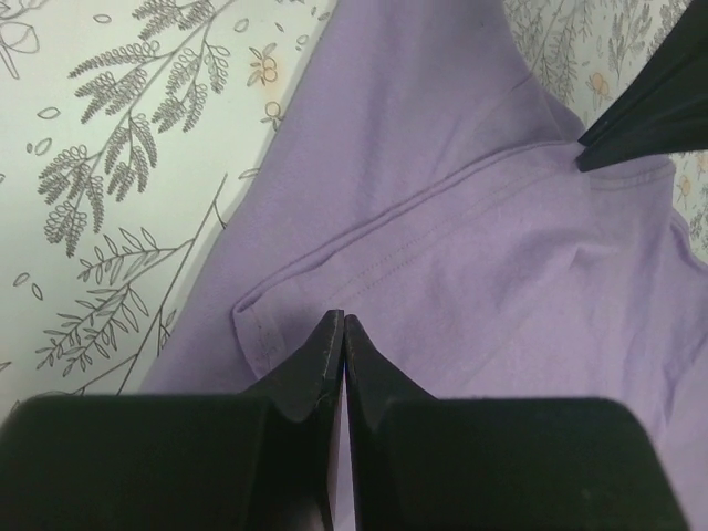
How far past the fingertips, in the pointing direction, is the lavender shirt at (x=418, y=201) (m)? 0.060
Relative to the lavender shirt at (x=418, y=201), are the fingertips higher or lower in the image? lower
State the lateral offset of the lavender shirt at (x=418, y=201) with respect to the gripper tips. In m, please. 0.033 to the right
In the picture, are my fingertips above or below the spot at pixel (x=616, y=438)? above
